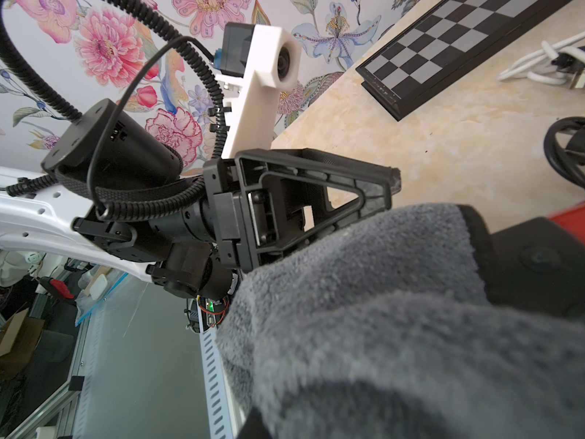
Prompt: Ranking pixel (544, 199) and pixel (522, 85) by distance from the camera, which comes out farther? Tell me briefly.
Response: Depth comparison of pixel (544, 199) and pixel (522, 85): the farther is pixel (522, 85).

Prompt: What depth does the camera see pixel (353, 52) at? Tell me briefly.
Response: The depth of pixel (353, 52) is 63.5 cm.

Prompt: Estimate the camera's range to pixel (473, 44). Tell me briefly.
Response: The distance between the lens and pixel (473, 44) is 36.6 cm.

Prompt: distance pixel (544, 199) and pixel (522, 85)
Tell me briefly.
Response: Measured in 3D, the distance from pixel (544, 199) to pixel (522, 85) is 17.4 cm.

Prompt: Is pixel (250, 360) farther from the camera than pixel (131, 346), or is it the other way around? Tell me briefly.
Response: Measured from the camera, the farther of pixel (250, 360) and pixel (131, 346) is pixel (131, 346).

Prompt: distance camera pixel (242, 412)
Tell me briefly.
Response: Seen from the camera, pixel (242, 412) lies at a depth of 7.0 cm.

